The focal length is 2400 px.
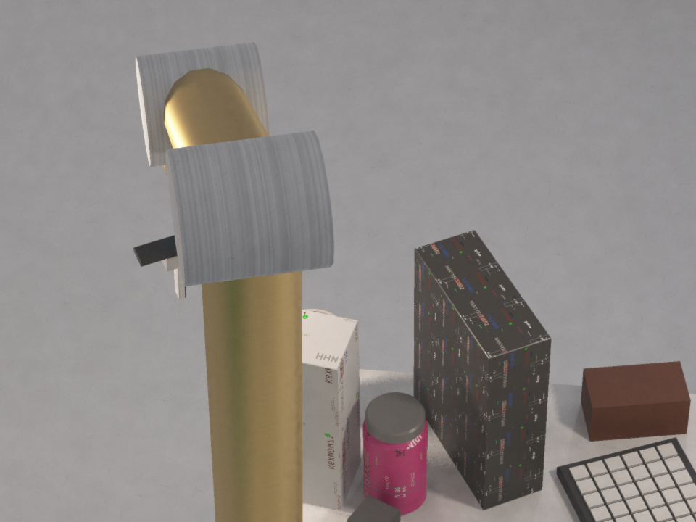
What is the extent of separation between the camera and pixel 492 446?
2.331m

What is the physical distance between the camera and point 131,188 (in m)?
3.974

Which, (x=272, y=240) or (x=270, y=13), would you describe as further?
(x=270, y=13)

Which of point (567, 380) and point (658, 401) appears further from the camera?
point (567, 380)

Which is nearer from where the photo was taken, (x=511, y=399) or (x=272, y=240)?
(x=272, y=240)

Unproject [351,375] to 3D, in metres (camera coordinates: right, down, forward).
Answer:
(0.004, 0.111, 2.323)

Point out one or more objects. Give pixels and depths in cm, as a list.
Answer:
- block (635, 401): 242.9 cm
- box (481, 368): 227.2 cm

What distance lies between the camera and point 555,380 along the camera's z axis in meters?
3.637

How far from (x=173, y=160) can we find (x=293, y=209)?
0.273 feet

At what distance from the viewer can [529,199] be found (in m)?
3.937

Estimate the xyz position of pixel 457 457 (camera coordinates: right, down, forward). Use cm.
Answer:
(11.0, 19.9, 242.2)

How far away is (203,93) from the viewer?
179.2 centimetres

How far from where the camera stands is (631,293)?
3773 millimetres

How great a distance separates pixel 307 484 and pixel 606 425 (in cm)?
31.5

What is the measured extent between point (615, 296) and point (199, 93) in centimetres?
205.2

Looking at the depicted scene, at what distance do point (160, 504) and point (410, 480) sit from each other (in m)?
1.175

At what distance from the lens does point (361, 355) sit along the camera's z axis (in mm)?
3683

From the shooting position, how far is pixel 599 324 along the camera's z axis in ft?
12.218
